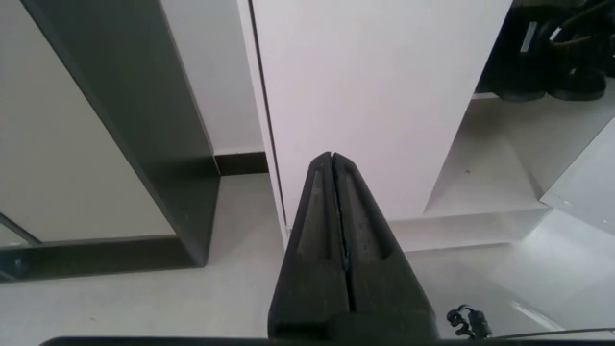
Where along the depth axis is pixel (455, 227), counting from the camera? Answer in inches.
18.8 inches
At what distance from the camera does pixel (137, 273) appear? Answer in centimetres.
47.2 centimetres
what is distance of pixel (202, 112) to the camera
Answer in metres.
0.493 metres
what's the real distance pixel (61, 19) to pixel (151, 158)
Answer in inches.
5.7 inches
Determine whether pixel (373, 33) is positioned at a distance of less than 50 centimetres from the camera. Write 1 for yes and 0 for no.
1
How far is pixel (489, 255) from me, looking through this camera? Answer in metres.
0.479 metres
